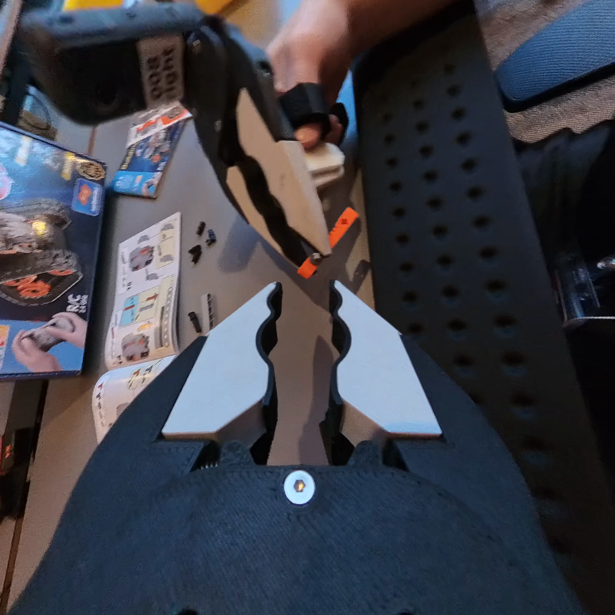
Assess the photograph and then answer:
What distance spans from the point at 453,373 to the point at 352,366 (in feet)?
0.34

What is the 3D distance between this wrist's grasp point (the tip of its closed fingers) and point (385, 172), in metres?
0.12

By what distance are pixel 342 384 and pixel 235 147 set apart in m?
0.18

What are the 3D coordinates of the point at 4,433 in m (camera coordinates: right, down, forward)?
(-0.461, 0.192, 0.393)

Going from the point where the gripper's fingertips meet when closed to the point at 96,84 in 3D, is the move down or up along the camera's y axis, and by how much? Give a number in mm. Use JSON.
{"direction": "up", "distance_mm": 108}

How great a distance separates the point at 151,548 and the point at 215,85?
21.0 cm

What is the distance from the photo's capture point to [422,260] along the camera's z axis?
0.17 m

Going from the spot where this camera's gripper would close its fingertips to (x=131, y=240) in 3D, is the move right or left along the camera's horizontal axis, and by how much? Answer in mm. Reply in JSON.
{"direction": "left", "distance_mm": 250}

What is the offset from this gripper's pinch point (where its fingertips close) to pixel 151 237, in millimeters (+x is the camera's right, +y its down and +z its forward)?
(-209, -80, 194)

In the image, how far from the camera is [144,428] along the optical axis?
0.07m

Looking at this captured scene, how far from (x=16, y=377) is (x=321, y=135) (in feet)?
1.31

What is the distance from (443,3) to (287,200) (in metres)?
0.21

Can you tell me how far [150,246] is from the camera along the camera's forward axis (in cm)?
34.5

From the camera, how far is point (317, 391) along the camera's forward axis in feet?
0.69

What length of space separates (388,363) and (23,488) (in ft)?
1.86

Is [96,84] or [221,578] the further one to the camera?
[96,84]

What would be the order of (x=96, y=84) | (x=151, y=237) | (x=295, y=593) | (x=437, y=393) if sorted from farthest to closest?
(x=151, y=237), (x=96, y=84), (x=437, y=393), (x=295, y=593)

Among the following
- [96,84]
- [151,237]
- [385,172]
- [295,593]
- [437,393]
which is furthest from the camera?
[151,237]

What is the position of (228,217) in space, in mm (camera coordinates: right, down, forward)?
(-90, -103, 294)

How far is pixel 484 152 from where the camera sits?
17.0cm

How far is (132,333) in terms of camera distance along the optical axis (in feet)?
1.02

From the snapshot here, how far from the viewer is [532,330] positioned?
0.465 ft

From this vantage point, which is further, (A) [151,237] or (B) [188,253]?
(A) [151,237]

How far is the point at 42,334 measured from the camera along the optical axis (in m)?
0.30

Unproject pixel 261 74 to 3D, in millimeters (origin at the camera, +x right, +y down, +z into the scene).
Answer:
(-23, -119, 132)

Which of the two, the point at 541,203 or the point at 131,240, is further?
the point at 131,240

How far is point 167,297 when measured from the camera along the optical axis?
0.30 metres
